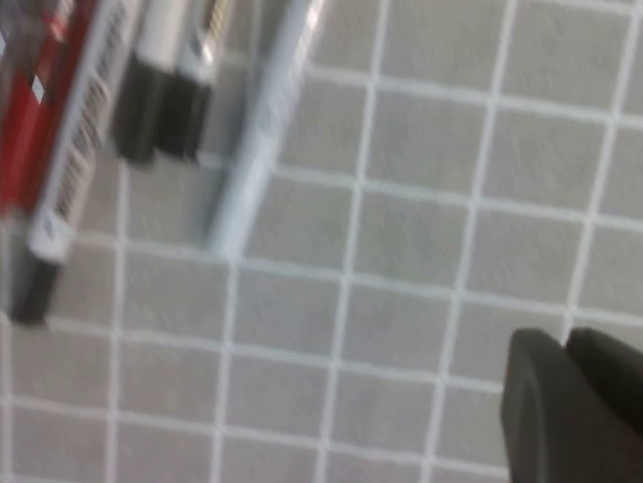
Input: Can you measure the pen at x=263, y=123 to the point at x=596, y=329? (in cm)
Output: About 16.8 centimetres, straight-line.
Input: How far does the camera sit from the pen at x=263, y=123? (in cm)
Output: 26.0 centimetres, roughly.
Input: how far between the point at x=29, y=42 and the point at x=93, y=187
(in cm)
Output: About 6.1 centimetres apart.
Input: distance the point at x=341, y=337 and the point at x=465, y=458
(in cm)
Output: It's about 8.2 centimetres.
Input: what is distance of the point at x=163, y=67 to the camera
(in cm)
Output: Its depth is about 24.4 centimetres.
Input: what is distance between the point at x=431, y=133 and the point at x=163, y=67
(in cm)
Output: They're about 11.0 centimetres apart.
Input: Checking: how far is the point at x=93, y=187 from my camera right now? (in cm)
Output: That's 26.7 centimetres.
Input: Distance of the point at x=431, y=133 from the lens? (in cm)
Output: Its depth is about 26.0 centimetres.
